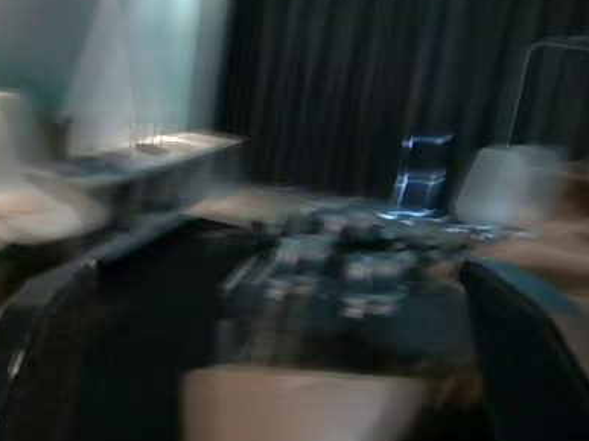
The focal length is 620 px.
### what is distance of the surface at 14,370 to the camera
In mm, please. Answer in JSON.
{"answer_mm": 72}

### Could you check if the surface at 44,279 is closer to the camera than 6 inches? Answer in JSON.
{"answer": true}

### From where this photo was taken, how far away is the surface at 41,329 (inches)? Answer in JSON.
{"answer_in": 3.2}

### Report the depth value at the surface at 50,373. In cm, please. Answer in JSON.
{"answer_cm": 8.3}

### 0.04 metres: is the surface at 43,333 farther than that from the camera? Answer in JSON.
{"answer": true}

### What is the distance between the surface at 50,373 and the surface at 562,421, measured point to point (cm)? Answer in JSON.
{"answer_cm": 6.7}

